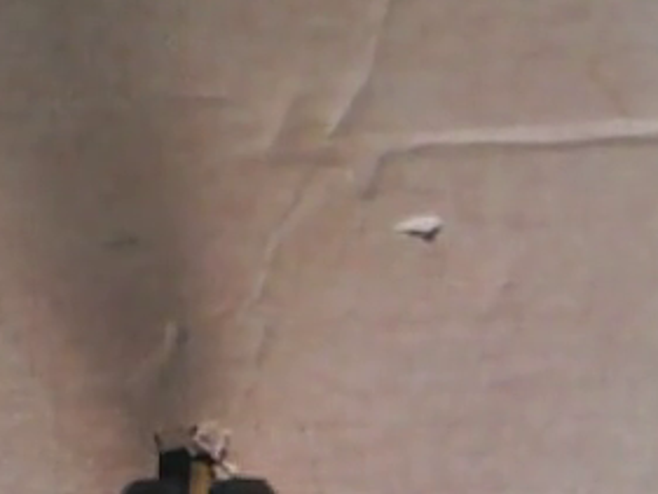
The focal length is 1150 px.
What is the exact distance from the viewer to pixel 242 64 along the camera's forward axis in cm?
13.7

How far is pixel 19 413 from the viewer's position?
0.135 m

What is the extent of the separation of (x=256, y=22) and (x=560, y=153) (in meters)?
0.039

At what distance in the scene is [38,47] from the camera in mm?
136

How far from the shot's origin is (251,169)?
0.449 feet

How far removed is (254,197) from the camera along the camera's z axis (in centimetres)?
13.7

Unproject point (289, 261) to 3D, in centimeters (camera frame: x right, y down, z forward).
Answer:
(-0.5, 0.2, 13.7)

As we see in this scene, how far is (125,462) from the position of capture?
0.135m

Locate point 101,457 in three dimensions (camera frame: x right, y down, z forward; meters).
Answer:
(-0.027, 0.025, 0.135)

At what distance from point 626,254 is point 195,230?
0.050 metres

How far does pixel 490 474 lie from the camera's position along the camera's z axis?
0.138 metres

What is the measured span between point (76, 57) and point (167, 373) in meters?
0.039

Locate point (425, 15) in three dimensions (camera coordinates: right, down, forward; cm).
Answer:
(1.1, -2.7, 13.8)

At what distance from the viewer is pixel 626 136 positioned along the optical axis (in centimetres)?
13.9

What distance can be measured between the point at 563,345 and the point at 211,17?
0.184ft

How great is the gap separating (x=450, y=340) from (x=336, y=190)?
0.072ft

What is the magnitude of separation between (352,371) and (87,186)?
0.126 feet

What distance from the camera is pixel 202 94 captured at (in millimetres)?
137
